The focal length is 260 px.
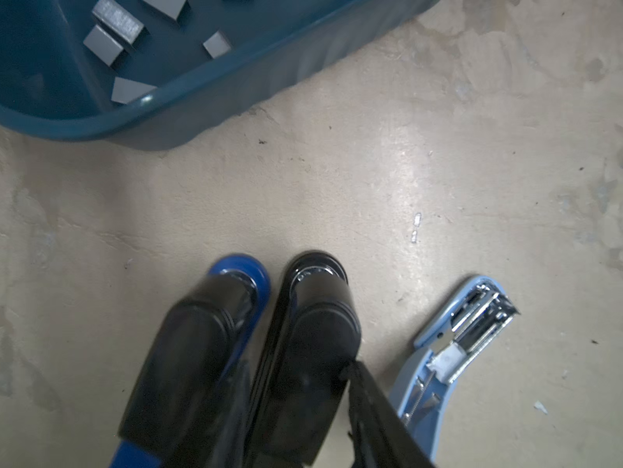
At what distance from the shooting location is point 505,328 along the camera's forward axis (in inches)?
6.54

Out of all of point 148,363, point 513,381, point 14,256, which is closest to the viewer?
point 148,363

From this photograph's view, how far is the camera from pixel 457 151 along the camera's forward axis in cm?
15.9

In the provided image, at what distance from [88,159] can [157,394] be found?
0.127 m

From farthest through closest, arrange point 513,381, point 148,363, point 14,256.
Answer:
point 513,381
point 14,256
point 148,363

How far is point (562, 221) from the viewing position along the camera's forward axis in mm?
166

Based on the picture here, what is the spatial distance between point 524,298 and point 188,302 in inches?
7.38

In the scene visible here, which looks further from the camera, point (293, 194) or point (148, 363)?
point (293, 194)

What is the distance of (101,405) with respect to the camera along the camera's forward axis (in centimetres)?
14.7

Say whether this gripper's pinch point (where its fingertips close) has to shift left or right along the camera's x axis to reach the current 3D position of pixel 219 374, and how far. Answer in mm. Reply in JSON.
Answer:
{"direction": "left", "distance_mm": 29}

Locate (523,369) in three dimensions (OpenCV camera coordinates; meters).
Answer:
(0.127, 0.076, 0.168)

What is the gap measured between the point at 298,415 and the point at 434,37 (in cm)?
19.4

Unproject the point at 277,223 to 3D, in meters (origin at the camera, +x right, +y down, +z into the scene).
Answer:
(-0.020, -0.006, 0.151)

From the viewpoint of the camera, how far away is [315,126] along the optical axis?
0.494 ft

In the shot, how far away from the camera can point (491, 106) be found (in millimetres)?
159

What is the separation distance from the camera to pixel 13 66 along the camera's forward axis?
96 millimetres

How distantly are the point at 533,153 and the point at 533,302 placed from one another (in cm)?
8.3

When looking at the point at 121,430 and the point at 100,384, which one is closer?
the point at 121,430

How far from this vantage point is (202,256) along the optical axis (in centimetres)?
14.8

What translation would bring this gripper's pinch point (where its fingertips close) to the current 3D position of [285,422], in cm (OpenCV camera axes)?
(-0.3, 1.6, 0.2)

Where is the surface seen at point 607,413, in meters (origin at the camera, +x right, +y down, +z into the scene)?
(0.178, 0.101, 0.174)

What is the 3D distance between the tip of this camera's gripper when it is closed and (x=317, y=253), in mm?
68

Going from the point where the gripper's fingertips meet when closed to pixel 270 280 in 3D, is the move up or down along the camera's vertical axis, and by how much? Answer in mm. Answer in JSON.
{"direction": "up", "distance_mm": 23}

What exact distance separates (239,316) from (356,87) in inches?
5.20

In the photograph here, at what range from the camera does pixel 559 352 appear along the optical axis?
0.556 feet

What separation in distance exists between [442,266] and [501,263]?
0.036 meters
